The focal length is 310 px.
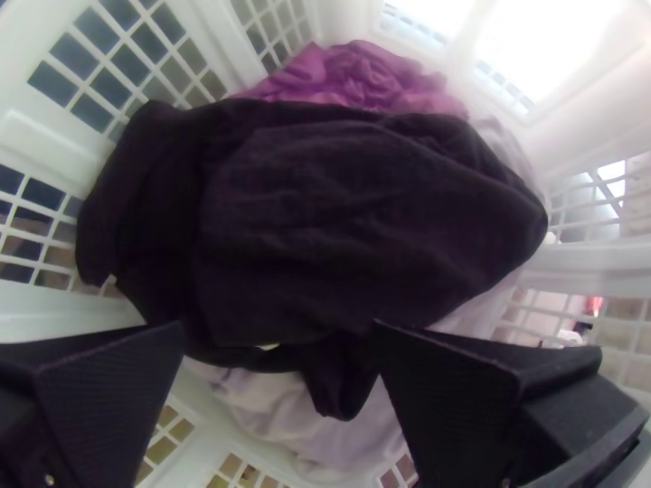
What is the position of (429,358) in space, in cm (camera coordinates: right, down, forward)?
(2.8, 2.9, 7.5)

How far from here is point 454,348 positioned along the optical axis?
0.066m

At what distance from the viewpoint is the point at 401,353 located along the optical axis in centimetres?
8.9

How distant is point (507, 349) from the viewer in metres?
0.061

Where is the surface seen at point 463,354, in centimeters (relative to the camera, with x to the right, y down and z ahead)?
(3.2, 2.4, 6.2)

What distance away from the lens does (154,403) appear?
7.2 cm

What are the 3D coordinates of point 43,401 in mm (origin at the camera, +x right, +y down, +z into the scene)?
(-49, 29, 33)

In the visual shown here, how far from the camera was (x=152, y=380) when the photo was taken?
7.3cm

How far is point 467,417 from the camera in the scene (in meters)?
0.057

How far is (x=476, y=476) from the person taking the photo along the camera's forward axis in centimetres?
5.0

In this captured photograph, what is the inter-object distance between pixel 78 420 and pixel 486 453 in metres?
0.087

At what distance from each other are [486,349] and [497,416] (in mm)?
17

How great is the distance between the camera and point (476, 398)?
56 millimetres

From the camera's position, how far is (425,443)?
0.237ft
